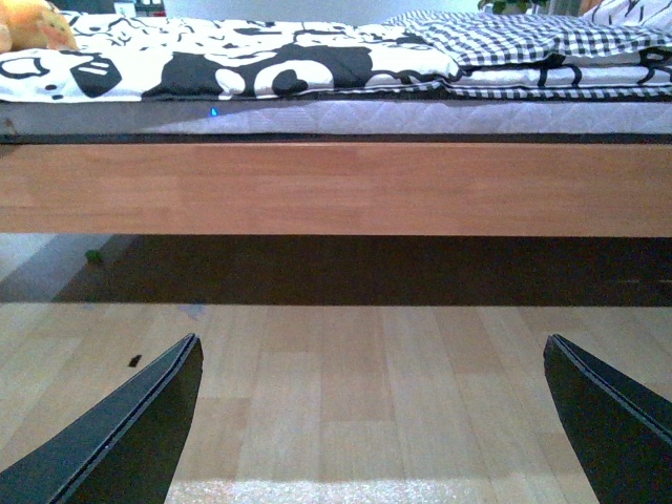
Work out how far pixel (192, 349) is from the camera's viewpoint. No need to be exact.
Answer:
approx. 9 cm
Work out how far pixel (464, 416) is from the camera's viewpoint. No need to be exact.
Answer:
approx. 73 cm
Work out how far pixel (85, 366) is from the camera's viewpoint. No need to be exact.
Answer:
approx. 84 cm
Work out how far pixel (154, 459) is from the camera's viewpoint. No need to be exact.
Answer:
approx. 8 cm
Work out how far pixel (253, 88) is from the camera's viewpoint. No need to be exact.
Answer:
approx. 66 cm
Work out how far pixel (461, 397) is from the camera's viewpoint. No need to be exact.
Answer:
approx. 77 cm
